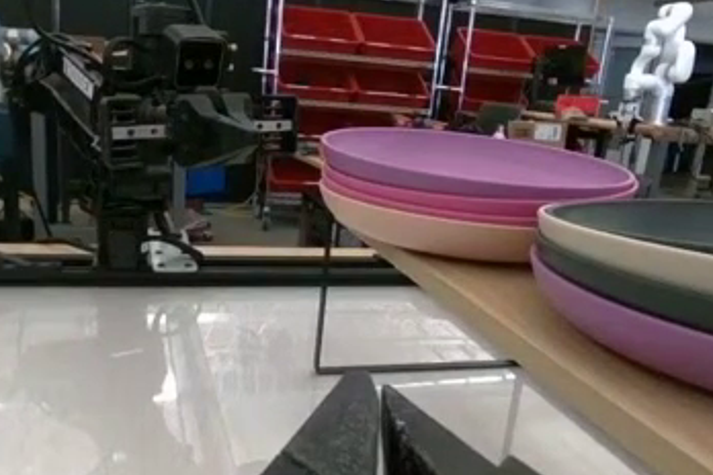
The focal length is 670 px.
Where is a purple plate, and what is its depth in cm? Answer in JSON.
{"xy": [429, 148], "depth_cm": 46.2}
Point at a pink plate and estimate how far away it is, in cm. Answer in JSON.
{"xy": [470, 240], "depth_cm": 33.0}
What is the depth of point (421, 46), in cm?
381.0
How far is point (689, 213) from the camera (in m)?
0.309
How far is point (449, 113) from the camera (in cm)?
401.9
